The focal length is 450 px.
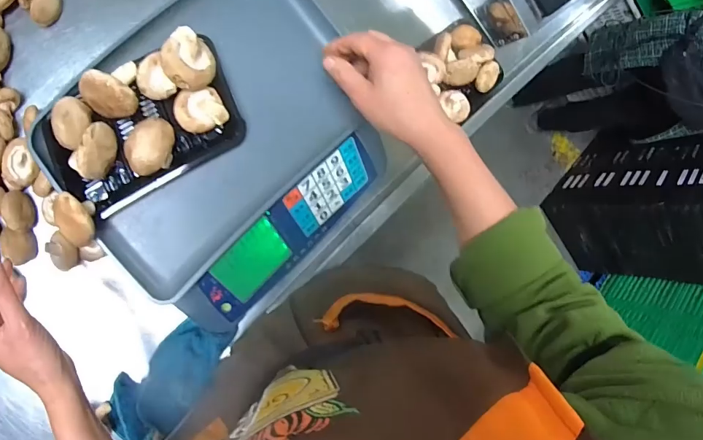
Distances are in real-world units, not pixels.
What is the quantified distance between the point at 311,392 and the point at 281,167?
267mm

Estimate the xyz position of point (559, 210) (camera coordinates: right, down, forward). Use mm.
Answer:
(827, -46, 1651)

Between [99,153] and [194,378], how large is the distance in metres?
0.294

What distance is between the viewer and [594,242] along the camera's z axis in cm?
158.6

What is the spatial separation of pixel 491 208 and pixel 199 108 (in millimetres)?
289

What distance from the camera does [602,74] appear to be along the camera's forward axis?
108.0 cm

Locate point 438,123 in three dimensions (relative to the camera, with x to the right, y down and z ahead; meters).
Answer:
(0.073, -0.084, 0.376)

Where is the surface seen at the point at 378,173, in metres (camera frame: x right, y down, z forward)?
(0.036, -0.062, 0.596)

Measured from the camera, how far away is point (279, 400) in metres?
0.238

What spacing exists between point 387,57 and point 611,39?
106.5 cm

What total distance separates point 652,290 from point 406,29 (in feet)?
4.585

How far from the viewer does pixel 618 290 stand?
1.523 metres

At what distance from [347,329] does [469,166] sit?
17.9cm

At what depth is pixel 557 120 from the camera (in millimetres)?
1647

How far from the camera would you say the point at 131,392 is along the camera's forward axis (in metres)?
0.492

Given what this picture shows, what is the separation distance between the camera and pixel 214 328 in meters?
0.517

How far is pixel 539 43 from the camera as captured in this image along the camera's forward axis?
0.702 m

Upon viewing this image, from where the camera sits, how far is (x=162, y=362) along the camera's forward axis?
511 millimetres
